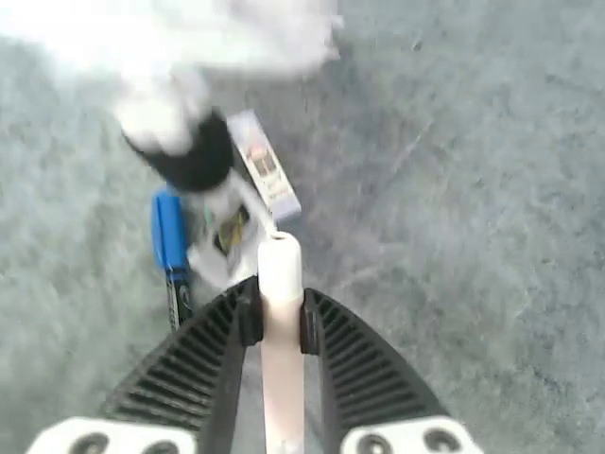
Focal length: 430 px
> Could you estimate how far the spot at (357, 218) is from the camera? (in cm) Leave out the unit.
23.6
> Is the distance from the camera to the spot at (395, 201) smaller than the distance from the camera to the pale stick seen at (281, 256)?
no
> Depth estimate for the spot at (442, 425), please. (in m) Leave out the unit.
0.077
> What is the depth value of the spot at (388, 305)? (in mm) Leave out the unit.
225
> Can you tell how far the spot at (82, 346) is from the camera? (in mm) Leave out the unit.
223
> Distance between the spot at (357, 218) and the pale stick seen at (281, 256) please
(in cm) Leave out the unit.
12.5
